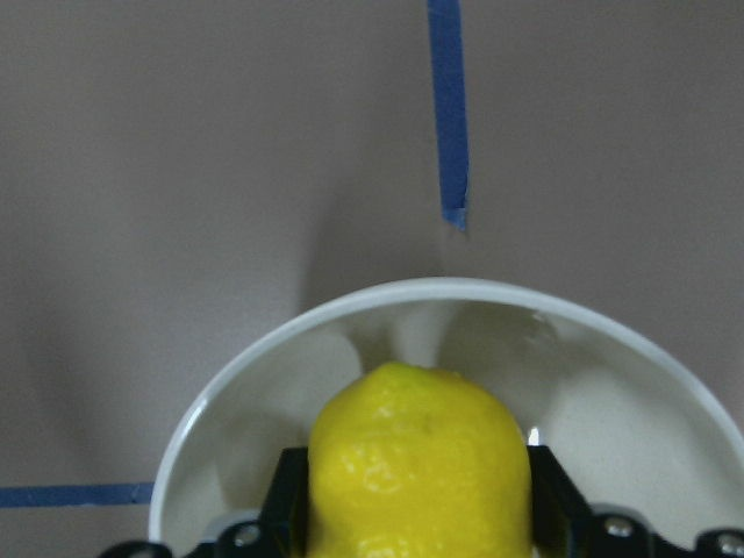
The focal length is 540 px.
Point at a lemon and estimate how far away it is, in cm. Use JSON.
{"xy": [420, 464], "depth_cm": 12.5}
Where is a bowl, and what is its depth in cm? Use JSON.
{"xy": [644, 441], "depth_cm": 15.6}
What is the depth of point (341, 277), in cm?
19.1
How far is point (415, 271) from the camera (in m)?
0.19
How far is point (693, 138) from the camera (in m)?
0.17
